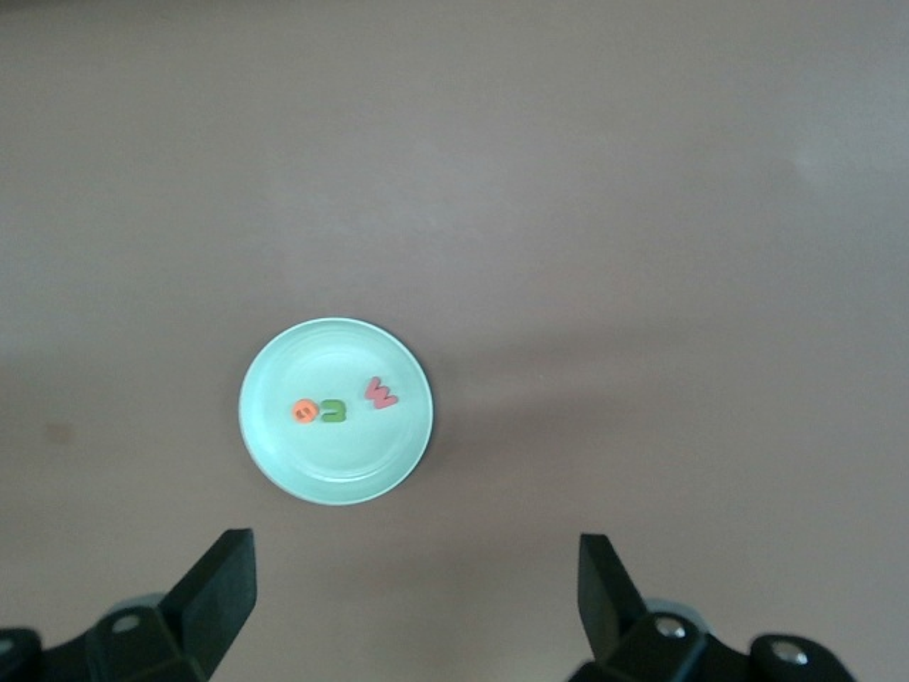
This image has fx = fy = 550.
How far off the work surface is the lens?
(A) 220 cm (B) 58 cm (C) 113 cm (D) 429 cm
(B)
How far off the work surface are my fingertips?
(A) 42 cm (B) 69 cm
(A)
